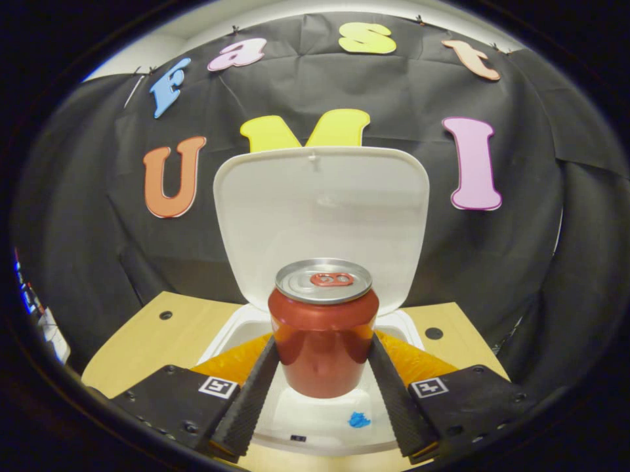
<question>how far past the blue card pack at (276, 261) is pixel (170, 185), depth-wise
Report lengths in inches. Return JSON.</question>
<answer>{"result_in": null}</answer>
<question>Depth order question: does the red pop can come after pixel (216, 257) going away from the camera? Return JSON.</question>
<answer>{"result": false}</answer>
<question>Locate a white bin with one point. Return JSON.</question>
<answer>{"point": [245, 328]}</answer>
